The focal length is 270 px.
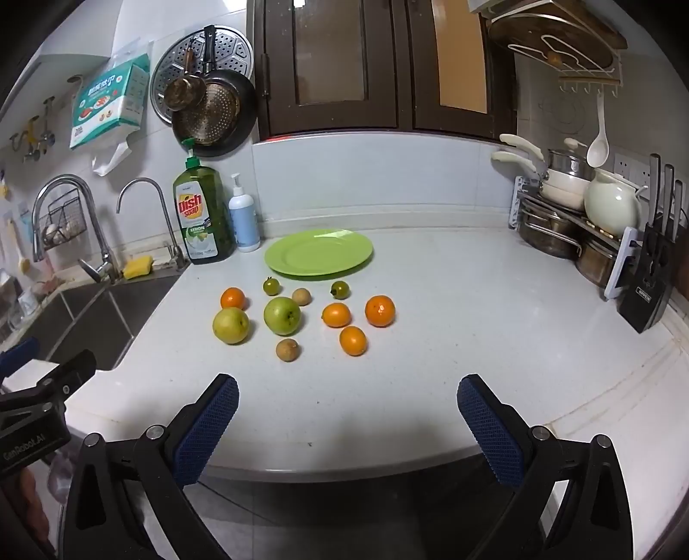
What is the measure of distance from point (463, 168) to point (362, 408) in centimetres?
64.6

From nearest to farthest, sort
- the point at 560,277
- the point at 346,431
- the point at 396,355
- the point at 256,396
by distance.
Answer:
the point at 346,431 → the point at 256,396 → the point at 396,355 → the point at 560,277

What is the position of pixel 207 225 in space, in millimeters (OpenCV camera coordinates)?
(-306, -156, 509)

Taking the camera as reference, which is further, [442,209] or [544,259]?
[442,209]

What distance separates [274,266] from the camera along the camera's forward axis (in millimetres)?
479

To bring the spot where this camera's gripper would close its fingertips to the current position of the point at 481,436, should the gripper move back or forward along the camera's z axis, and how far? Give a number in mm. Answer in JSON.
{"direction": "back", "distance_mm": 48}

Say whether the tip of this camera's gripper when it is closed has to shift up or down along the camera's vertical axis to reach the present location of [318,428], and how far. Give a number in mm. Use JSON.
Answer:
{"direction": "down", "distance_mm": 92}

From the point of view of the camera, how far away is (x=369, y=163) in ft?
1.935

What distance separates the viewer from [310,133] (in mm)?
585

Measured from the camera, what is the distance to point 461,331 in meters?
0.341

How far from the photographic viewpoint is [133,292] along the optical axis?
22.51 inches

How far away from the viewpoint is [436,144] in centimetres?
56.6

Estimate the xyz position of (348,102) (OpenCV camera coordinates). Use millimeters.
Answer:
(0, -497, 550)

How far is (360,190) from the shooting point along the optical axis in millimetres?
627

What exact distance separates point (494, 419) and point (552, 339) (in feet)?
1.136

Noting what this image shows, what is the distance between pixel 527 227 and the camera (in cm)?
57.7

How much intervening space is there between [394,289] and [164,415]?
1.264 ft

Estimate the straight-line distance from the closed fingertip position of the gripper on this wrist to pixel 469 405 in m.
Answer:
0.060

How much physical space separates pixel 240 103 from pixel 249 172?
0.594 ft

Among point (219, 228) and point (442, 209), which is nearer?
point (219, 228)

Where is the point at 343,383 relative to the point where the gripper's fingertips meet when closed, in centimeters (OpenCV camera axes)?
(-0.6, 5.9, 15.3)

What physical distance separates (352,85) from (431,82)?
217 mm

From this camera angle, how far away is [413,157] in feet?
1.919

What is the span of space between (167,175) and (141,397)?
572 millimetres

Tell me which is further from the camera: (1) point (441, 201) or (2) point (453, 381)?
(1) point (441, 201)

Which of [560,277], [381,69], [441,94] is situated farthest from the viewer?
[441,94]

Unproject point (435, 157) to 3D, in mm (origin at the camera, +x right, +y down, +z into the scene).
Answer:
(223, -353, 587)
